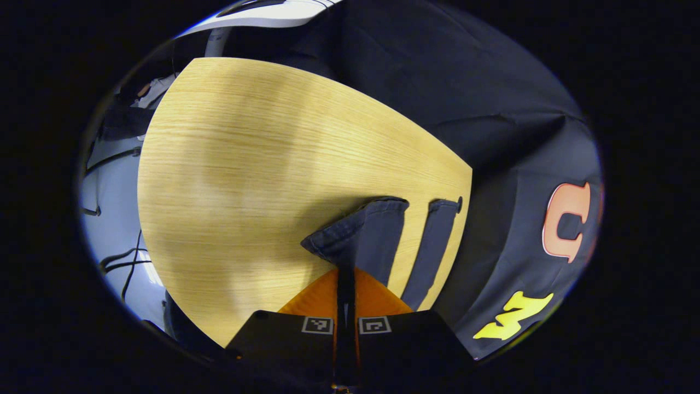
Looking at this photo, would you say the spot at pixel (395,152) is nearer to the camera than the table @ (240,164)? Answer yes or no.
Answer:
no
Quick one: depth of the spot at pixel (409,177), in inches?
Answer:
11.4 inches
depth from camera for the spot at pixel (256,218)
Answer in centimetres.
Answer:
14.7 centimetres
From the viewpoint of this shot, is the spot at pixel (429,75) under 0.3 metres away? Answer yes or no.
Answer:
no
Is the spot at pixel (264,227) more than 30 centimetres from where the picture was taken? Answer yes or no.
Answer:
no
